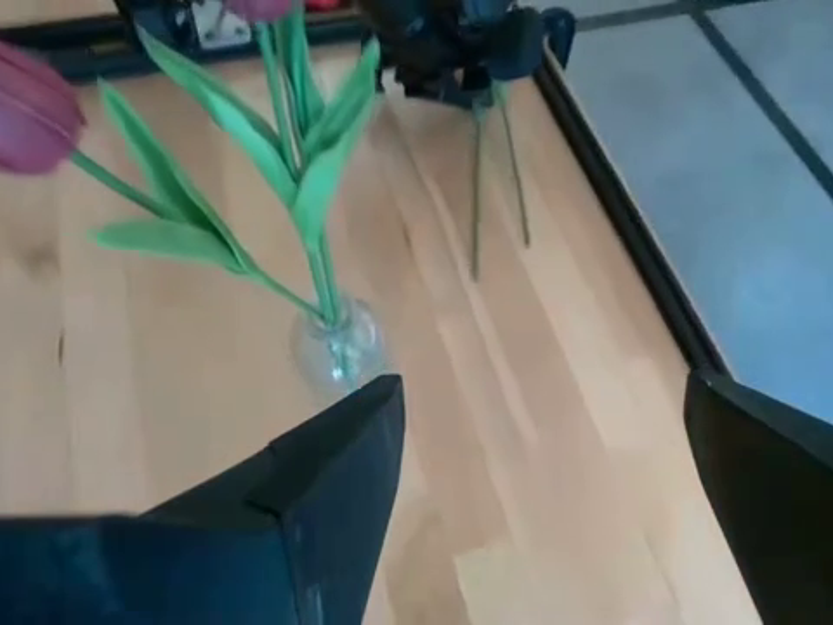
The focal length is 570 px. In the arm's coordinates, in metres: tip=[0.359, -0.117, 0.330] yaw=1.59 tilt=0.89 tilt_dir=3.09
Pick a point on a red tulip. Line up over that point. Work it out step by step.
Red tulip: pixel (6, 111)
Going straight down, the gripper lands at: (457, 574)
Gap right in the picture ≈ -0.140 m
Gap up in the picture ≈ 0.086 m
Picture right, in the arm's axes = (cos(yaw), sin(yaw)) = (cos(1.59), sin(1.59)) = (-0.019, 1.000)
Picture up, in the arm's axes = (-sin(yaw), cos(yaw)) = (-1.000, -0.019)
Move = gap right · picture right + gap up · picture up = -0.140 · (-0.019, 1.000) + 0.086 · (-1.000, -0.019) = (-0.083, -0.142) m
New position = tip + move = (0.359, -0.117) + (-0.083, -0.142) = (0.276, -0.259) m
Distance to move = √((-0.083)² + (-0.142)²) = 0.164 m
Lined up already (within 0.02 m)? 0.164 ≥ 0.02, so no
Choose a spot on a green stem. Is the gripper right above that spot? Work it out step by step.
Green stem: pixel (287, 146)
Going straight down, the gripper lands at: (457, 574)
Gap right in the picture ≈ -0.092 m
Gap up in the picture ≈ 0.155 m
Picture right, in the arm's axes = (cos(yaw), sin(yaw)) = (cos(1.59), sin(1.59)) = (-0.019, 1.000)
Picture up, in the arm's axes = (-sin(yaw), cos(yaw)) = (-1.000, -0.019)
Move = gap right · picture right + gap up · picture up = -0.092 · (-0.019, 1.000) + 0.155 · (-1.000, -0.019) = (-0.153, -0.095) m
New position = tip + move = (0.359, -0.117) + (-0.153, -0.095) = (0.206, -0.212) m
Distance to move = √((-0.153)² + (-0.095)²) = 0.180 m
Lined up (within 0.02 m)? 0.180 ≥ 0.02, so no
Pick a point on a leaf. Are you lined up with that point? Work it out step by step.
Leaf: pixel (233, 115)
Going straight down, the gripper lands at: (457, 574)
Gap right in the picture ≈ -0.111 m
Gap up in the picture ≈ 0.154 m
Picture right, in the arm's axes = (cos(yaw), sin(yaw)) = (cos(1.59), sin(1.59)) = (-0.019, 1.000)
Picture up, in the arm's axes = (-sin(yaw), cos(yaw)) = (-1.000, -0.019)
Move = gap right · picture right + gap up · picture up = -0.111 · (-0.019, 1.000) + 0.154 · (-1.000, -0.019) = (-0.152, -0.114) m
New position = tip + move = (0.359, -0.117) + (-0.152, -0.114) = (0.207, -0.231) m
Distance to move = √((-0.152)² + (-0.114)²) = 0.190 m
Lined up (within 0.02 m)? 0.190 ≥ 0.02, so no
